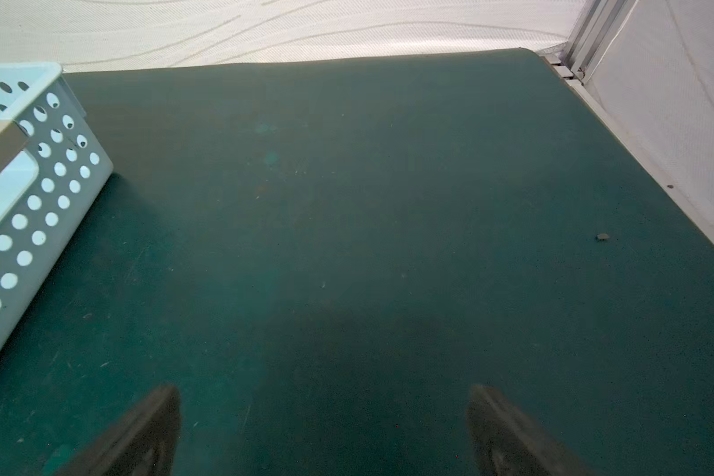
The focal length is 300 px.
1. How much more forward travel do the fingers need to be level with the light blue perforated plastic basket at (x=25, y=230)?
105 mm along the approach axis.
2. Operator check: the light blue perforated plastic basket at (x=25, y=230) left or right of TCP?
It's left for the light blue perforated plastic basket at (x=25, y=230).
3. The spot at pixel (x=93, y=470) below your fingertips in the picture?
Yes.
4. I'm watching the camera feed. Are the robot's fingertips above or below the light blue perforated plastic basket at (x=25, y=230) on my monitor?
The robot's fingertips appear below the light blue perforated plastic basket at (x=25, y=230) in the photo.
